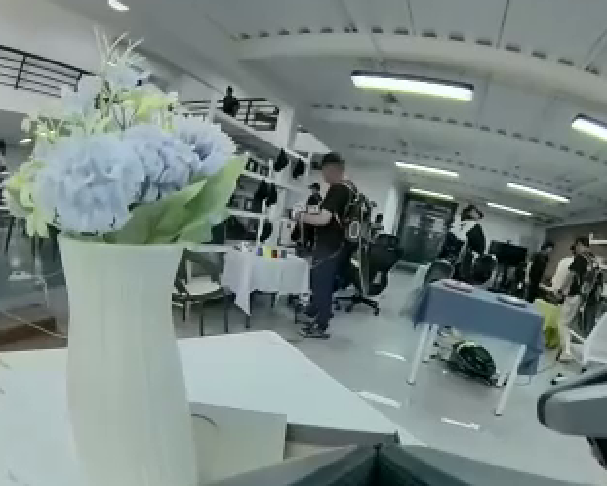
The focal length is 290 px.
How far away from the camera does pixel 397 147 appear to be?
17.268ft

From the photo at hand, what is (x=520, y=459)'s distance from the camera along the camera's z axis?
3.475ft

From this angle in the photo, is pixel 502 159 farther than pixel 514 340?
Yes

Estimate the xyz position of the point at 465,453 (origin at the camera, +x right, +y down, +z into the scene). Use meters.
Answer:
(0.848, 1.143, 1.164)

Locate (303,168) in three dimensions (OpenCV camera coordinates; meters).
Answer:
(-0.015, -1.024, 4.163)

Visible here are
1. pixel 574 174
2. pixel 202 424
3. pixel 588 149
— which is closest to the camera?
pixel 202 424

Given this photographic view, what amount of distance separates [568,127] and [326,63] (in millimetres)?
3001

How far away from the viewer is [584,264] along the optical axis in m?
2.734

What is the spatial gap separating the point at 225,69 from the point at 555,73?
324.0cm

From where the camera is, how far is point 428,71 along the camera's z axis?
2729mm

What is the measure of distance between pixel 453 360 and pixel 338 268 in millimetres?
1385

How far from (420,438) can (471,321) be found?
2.767ft

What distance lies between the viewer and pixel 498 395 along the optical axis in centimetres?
179.3

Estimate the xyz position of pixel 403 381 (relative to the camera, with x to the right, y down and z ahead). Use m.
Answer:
(0.736, 1.055, 1.978)

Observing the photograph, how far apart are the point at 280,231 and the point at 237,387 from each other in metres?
3.358

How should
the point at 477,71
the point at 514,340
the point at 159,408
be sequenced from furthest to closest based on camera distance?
1. the point at 477,71
2. the point at 514,340
3. the point at 159,408

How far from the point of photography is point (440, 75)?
274.7cm

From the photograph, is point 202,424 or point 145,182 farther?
point 202,424

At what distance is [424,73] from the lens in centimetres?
279.0

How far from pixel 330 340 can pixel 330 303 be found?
36.5cm

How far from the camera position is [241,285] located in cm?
265.9

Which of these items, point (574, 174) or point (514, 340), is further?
point (574, 174)

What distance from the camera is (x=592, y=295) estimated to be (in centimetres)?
269.7
